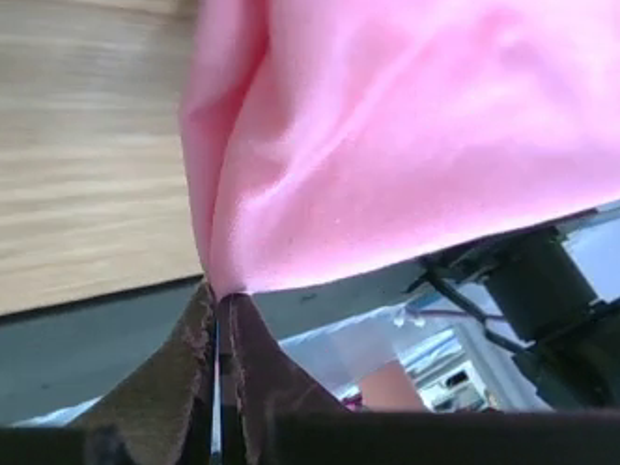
From this vantage point, how far off is the spot at pixel 602,247? -> About 84.0cm.
From this vantage point, how far off is the spot at pixel 465,417? -> About 3.6cm.
From this vantage point, how far off is the spot at pixel 413,51? -> About 16.1cm.
From this vantage point, how far off is the spot at pixel 555,277? -> About 51.4cm.
From this vantage point, how far off is the spot at pixel 374,225? -> About 18.3cm.
